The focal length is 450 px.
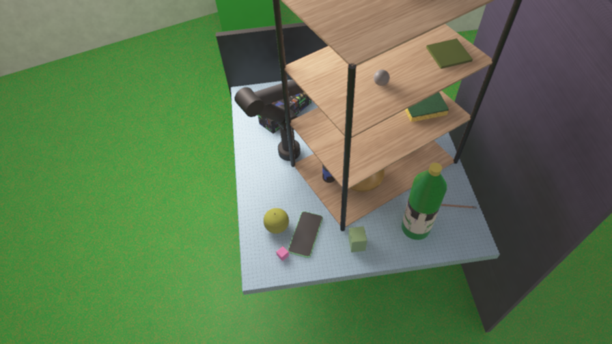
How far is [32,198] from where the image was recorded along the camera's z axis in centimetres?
254.7

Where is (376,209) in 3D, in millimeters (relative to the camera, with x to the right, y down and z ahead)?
(220, 119, 1416)

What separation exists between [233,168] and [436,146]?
138.0cm

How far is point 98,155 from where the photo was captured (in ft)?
8.898

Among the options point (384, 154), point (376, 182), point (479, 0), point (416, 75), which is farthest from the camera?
point (376, 182)

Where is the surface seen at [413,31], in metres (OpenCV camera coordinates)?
(0.216, -0.283, 0.903)

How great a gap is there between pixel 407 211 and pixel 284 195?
40.2cm

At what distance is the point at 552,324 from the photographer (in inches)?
80.34

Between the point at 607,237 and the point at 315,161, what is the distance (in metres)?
1.708

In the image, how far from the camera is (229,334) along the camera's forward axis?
207.1 centimetres

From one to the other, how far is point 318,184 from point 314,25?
64.5 cm

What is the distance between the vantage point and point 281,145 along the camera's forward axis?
60.42 inches

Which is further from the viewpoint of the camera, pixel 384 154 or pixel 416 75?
pixel 384 154

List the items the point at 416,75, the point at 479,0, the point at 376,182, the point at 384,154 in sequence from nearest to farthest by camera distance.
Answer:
the point at 479,0, the point at 416,75, the point at 384,154, the point at 376,182

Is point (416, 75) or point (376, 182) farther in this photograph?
point (376, 182)

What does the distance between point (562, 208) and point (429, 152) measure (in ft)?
1.404

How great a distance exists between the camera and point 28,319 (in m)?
2.146

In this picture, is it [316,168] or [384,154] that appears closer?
[384,154]

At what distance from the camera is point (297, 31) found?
1.587 meters

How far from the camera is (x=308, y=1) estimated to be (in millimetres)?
973

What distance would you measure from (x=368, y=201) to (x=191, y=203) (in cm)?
134.9

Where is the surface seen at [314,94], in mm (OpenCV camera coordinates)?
(21, -191, 1111)

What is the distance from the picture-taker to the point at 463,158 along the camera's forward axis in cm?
201.8
